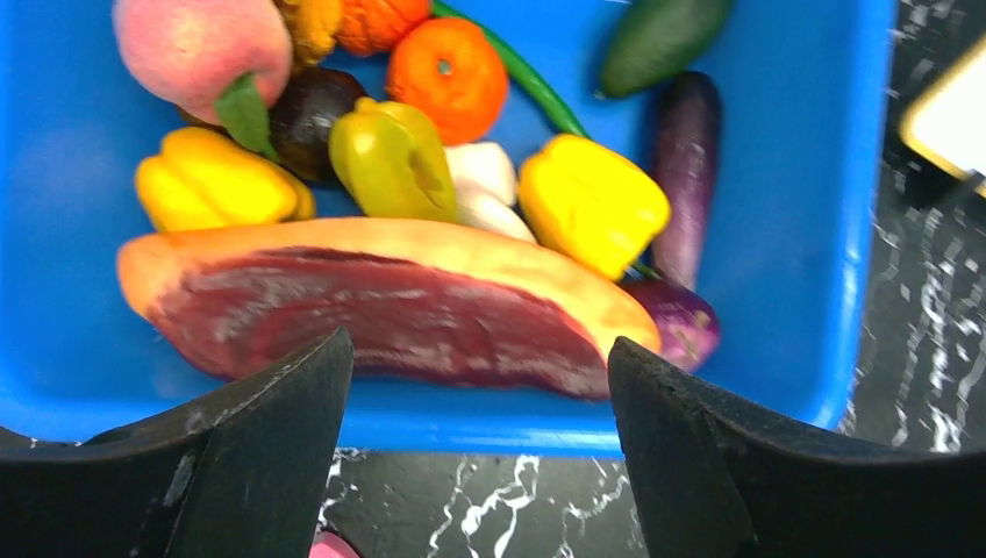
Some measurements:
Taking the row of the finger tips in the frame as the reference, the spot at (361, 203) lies above it.
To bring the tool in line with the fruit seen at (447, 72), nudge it left.
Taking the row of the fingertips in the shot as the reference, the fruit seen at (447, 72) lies above it.
